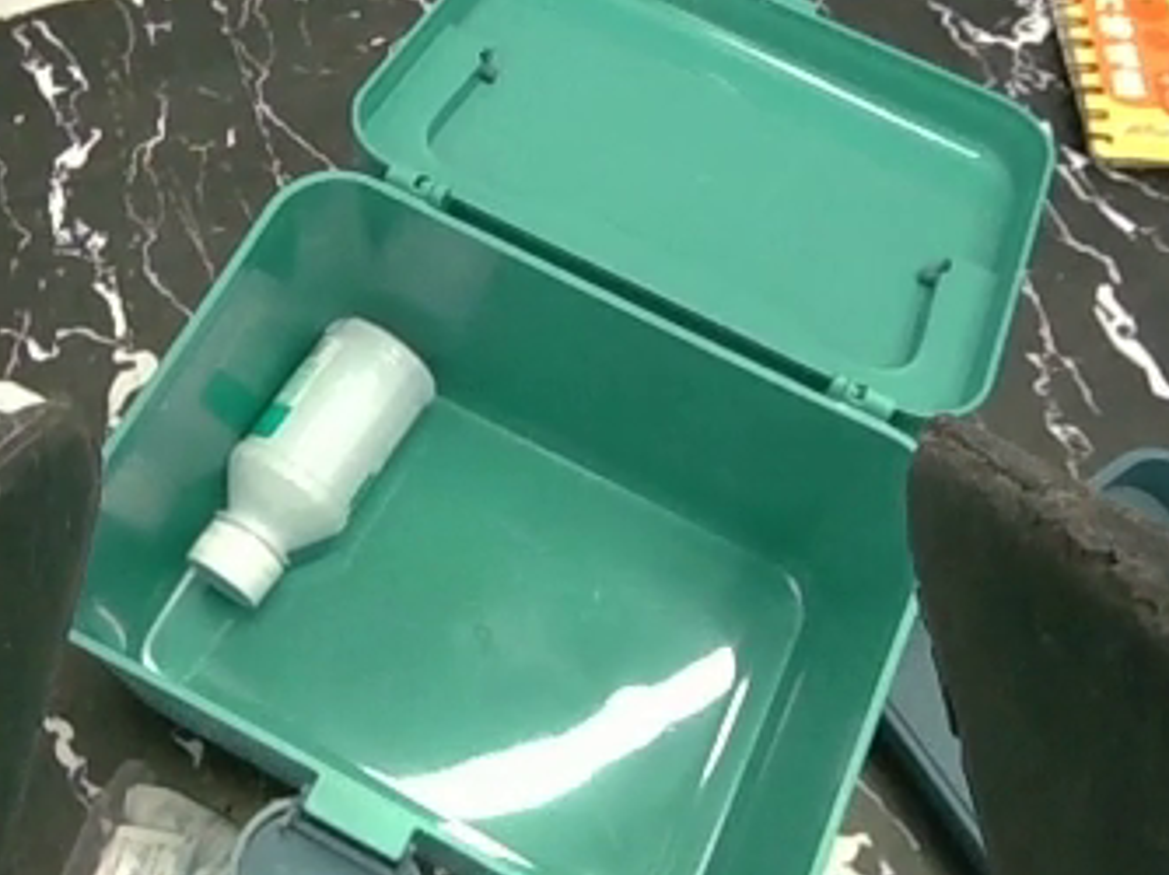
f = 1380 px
Prompt: open gripper how much for the white bottle (meters)? Answer in JSON.
Response: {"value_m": 0.041}

Prompt: How long is the white bottle in actual size (meters)? Answer in JSON.
Response: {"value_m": 0.099}

Prompt: Please tell me the depth of the white bottle as seen from the camera. Report lengths in meters. Answer in JSON.
Response: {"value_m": 0.464}

